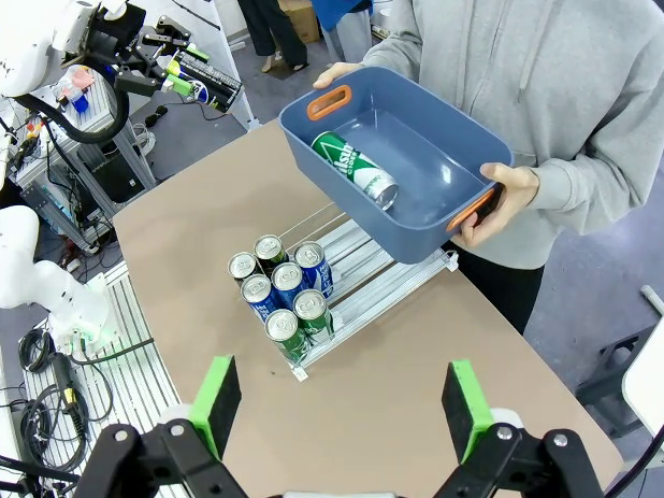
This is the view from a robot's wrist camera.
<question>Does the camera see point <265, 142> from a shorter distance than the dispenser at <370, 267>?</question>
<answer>No</answer>
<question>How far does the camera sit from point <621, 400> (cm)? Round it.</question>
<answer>About 126 cm from the camera.</answer>
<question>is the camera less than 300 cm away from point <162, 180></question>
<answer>Yes</answer>
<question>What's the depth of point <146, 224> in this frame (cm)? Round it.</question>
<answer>Close to 92 cm.</answer>
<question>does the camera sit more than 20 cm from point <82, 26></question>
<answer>Yes</answer>
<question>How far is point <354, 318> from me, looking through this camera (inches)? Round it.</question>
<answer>Around 28 in.</answer>
